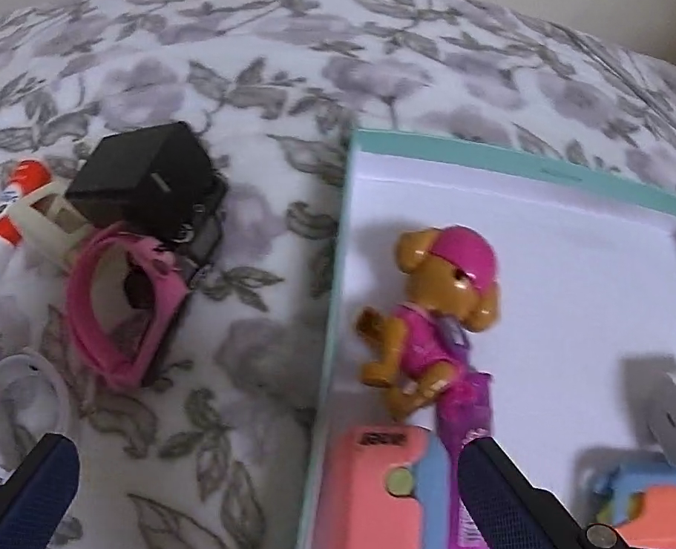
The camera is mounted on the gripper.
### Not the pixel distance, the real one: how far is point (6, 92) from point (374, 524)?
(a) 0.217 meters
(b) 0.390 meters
(b) 0.390 meters

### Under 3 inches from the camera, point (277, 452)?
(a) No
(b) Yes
(a) No

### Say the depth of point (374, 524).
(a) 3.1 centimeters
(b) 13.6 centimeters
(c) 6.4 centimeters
(b) 13.6 centimeters

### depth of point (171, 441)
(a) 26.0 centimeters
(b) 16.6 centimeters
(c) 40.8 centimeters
(b) 16.6 centimeters

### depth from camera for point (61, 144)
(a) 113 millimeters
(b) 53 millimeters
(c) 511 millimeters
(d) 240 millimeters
(d) 240 millimeters

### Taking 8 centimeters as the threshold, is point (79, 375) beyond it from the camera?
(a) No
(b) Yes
(b) Yes

